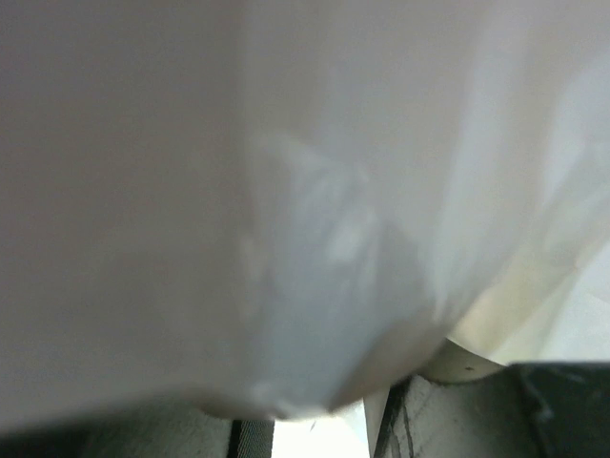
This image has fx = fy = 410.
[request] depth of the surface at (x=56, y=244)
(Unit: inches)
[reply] 5.1
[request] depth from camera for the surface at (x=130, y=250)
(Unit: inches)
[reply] 5.3
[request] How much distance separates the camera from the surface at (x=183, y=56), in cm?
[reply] 13.9
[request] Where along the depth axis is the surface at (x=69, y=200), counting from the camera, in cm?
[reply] 13.2
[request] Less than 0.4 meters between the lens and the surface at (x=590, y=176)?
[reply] yep
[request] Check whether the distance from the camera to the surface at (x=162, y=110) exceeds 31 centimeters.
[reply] nope
